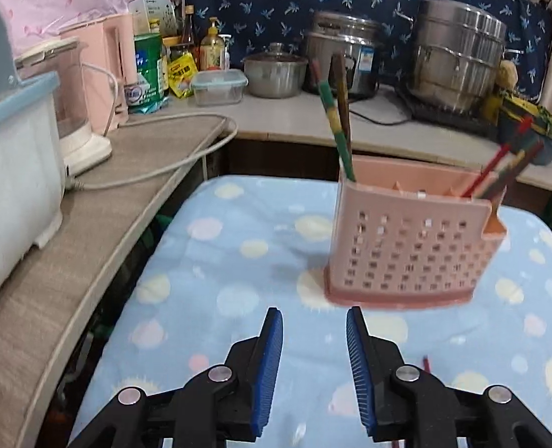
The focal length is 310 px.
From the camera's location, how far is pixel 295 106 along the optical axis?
0.758 m

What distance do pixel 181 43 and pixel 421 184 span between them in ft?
3.085

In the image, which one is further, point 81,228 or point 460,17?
point 460,17

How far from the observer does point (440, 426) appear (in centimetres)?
5.0

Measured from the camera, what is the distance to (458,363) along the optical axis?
246mm

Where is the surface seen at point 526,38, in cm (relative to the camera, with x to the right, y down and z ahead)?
(88.8, -71.4, 68.8)

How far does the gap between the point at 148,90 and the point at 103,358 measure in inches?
25.10

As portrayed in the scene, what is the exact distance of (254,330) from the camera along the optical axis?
29.3 cm

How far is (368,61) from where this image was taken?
76.5 centimetres

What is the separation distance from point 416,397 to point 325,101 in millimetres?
194

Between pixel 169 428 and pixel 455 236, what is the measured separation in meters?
0.276

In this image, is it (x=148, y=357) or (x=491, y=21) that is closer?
(x=148, y=357)

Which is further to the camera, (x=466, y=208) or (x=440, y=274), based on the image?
(x=440, y=274)

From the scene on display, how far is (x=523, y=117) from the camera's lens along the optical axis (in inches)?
22.71

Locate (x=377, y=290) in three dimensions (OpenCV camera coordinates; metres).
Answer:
(0.104, 0.069, 0.299)

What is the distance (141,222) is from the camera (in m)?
0.334

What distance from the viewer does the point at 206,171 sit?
734mm

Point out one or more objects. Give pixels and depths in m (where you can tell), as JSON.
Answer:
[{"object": "rice cooker", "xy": [348, 51]}, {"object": "dotted blue cloth", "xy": [233, 271], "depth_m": 0.356}, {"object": "pink perforated utensil holder", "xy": [413, 251], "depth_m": 0.263}, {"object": "counter", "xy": [263, 121], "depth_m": 0.656}]
